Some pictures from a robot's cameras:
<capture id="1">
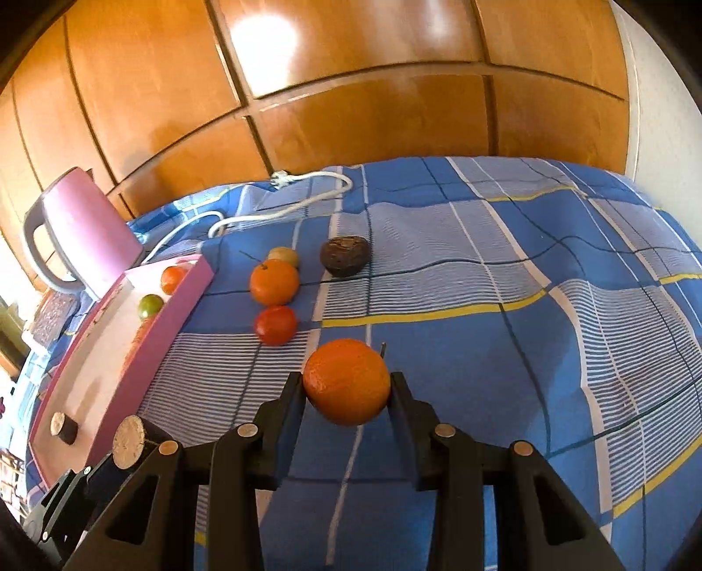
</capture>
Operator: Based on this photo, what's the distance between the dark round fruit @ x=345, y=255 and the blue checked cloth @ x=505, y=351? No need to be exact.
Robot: 5 inches
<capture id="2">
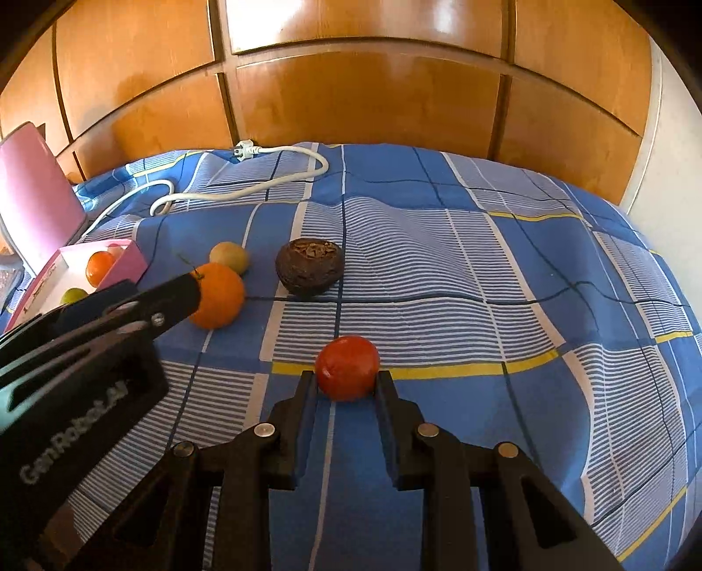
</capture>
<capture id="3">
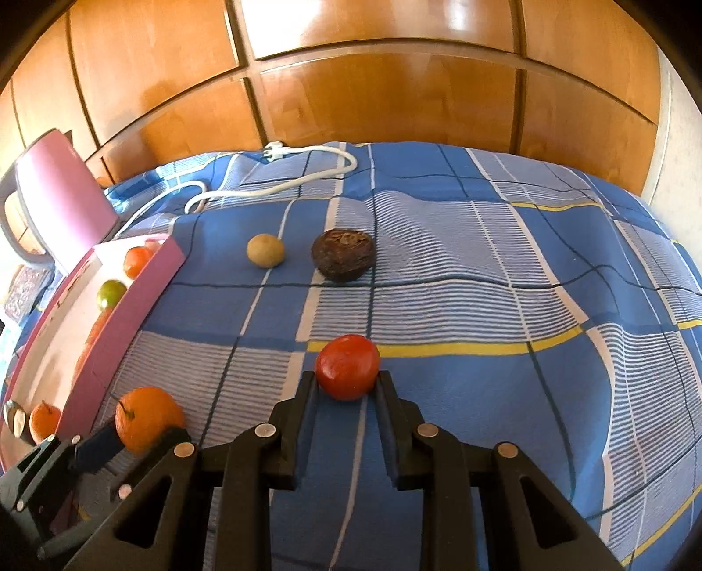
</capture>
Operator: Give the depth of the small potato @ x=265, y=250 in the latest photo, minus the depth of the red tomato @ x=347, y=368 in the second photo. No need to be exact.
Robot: 3 inches
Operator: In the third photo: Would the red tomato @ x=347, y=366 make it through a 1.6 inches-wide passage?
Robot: Yep
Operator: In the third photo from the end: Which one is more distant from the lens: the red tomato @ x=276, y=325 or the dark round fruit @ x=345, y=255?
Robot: The dark round fruit
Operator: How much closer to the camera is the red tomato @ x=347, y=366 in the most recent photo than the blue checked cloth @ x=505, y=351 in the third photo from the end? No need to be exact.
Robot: 1 inch
